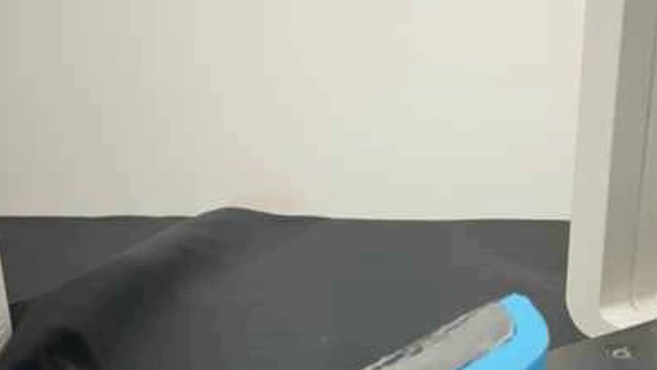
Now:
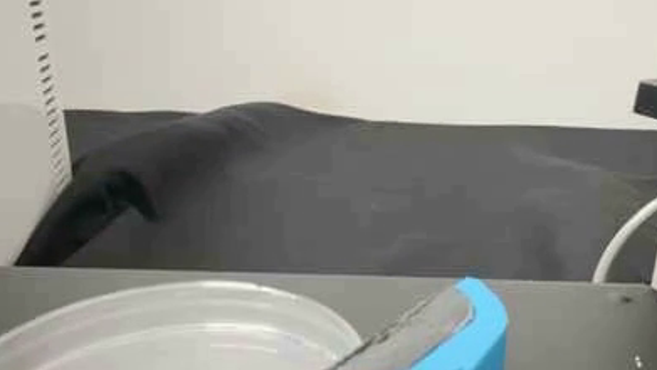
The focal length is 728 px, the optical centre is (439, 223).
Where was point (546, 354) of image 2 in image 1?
out of view
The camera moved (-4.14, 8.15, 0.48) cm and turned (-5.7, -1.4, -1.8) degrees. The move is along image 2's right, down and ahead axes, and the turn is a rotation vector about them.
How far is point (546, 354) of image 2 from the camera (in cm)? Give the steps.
Same point in image 1: out of view, so can't triangulate
Depth: about 20.9 cm
